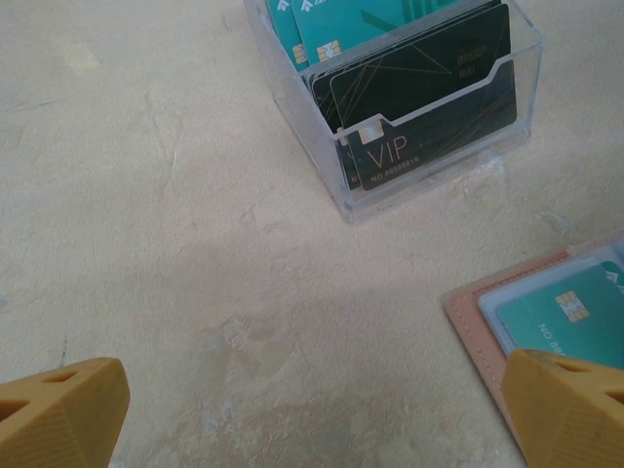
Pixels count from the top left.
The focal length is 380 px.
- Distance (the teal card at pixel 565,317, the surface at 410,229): 0.071 meters
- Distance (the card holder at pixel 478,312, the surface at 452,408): 0.040 meters
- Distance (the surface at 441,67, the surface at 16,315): 0.233 meters
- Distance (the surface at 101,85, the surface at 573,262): 0.287 meters
